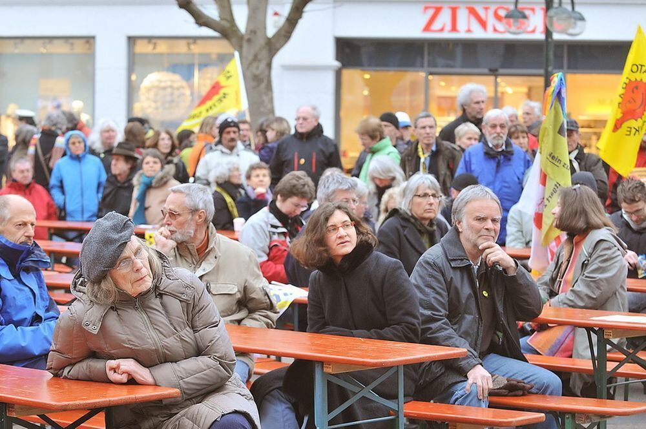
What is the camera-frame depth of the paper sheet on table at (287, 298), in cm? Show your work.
Edge pixels: (278, 313), (307, 292)
Real size parallel to the image plane ≈ 23.4 cm
Size in pixels = √((307 - 278)² + (313 - 292)²) = 36 px
Focal length ≈ 1120 px
Depth = focal length × real size / size in pixels = 1120 × 23.4 / 36 = 728.0 cm
